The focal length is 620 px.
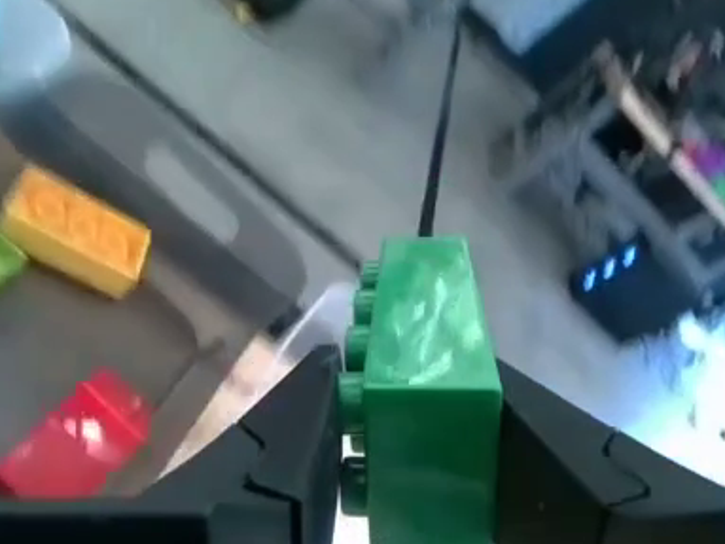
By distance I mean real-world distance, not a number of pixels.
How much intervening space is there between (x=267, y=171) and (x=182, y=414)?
6.214 ft

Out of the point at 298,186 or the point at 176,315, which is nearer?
the point at 176,315

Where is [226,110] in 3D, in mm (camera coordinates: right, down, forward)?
(-476, -560, 2129)

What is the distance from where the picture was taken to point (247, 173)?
2.021m

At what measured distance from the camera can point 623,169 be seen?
319.3cm

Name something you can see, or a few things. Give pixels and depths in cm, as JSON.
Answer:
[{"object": "dark green brick", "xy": [417, 336], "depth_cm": 9.7}]

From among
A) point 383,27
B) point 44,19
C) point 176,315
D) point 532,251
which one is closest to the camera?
point 44,19

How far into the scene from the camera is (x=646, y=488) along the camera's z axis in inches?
2.42

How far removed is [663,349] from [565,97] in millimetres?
1674

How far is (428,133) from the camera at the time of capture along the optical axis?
10.723 feet

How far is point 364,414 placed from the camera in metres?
0.086

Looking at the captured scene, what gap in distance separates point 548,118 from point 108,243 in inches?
142.86

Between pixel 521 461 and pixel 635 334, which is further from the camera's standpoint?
pixel 635 334

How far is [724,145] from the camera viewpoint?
3.330 metres

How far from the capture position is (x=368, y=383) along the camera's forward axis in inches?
3.36

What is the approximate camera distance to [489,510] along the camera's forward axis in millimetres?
89

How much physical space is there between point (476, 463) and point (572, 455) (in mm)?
21

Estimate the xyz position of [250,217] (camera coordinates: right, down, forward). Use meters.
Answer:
(-0.055, -0.027, 0.301)
